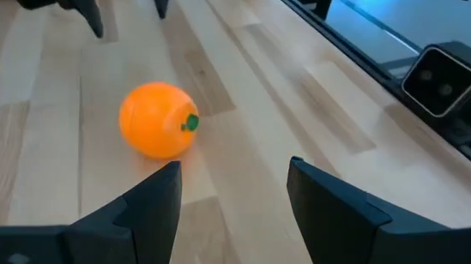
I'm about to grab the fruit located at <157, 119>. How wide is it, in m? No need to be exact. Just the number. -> 0.06
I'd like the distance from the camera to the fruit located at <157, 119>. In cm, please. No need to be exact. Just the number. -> 18
